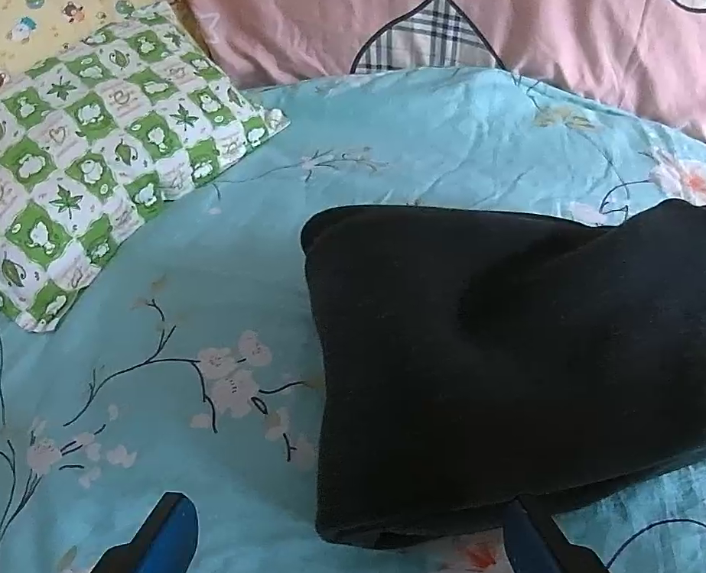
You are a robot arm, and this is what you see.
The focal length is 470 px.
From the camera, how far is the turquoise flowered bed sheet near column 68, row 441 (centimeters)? about 20.7 centimeters
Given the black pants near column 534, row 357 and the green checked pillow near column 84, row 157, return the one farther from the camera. the green checked pillow
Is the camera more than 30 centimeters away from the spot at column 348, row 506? no
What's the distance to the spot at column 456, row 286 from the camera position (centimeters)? about 19.3 centimeters
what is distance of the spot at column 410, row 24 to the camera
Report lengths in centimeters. about 47.4 centimeters
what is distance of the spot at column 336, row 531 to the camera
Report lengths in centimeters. about 13.3 centimeters
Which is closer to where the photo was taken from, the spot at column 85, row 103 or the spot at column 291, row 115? the spot at column 85, row 103
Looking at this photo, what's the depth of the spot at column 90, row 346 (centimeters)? about 26.8 centimeters
